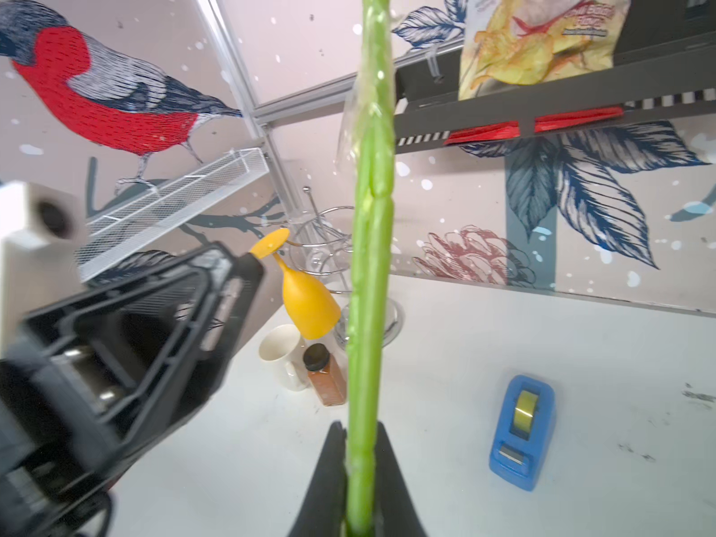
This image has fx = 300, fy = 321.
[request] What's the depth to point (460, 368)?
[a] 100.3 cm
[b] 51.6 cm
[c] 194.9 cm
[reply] [b] 51.6 cm
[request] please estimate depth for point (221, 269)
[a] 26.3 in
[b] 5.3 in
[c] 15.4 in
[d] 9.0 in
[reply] [b] 5.3 in
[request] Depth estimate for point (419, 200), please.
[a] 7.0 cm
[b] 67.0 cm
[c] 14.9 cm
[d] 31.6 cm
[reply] [b] 67.0 cm
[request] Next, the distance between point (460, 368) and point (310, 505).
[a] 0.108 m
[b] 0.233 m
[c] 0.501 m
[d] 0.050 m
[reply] [c] 0.501 m
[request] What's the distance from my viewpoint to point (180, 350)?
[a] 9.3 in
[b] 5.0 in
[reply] [b] 5.0 in
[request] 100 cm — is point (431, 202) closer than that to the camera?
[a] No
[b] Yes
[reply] [b] Yes
